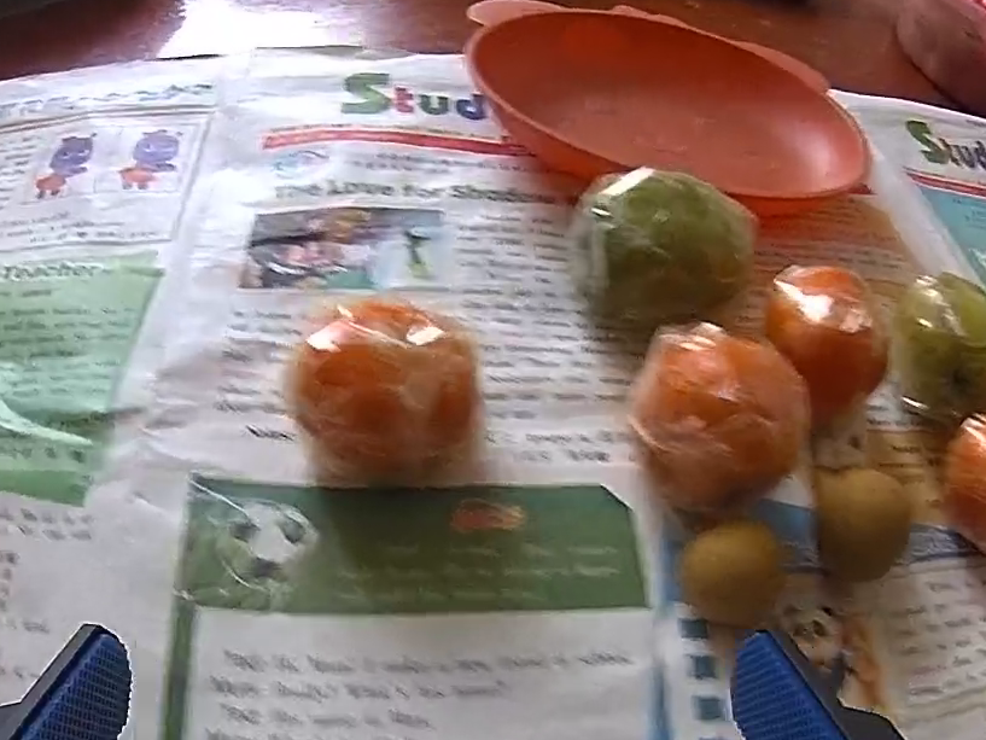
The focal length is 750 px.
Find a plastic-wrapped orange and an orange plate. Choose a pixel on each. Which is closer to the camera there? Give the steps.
Plastic-wrapped orange: pixel (381, 379), depth: about 15.0 cm
Orange plate: pixel (590, 91), depth: about 27.4 cm
Compare the depths: 15.0 < 27.4
Closer to the camera: plastic-wrapped orange
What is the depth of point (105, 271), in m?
0.208
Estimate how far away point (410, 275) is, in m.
0.210
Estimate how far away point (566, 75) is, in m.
0.275
